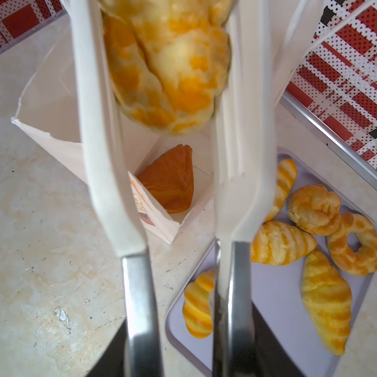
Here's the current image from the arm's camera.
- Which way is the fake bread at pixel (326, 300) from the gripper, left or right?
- Right.
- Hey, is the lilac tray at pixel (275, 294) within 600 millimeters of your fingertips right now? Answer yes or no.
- Yes.
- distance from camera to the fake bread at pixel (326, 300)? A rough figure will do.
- 327 millimeters.
